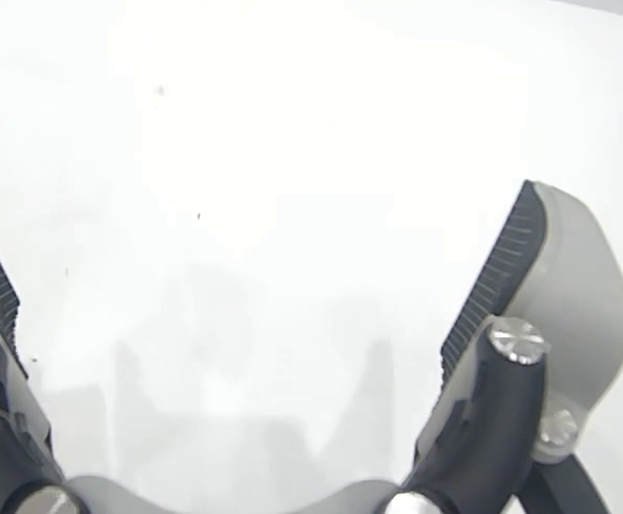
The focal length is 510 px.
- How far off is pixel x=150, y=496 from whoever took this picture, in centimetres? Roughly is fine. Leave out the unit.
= 21
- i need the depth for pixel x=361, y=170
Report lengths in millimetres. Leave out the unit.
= 297
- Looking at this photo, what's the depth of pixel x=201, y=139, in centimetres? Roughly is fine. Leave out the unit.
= 30
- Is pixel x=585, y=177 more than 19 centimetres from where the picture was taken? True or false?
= true
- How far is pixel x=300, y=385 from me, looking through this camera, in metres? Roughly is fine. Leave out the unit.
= 0.24
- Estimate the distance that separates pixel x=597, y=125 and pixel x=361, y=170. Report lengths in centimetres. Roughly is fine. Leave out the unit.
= 14
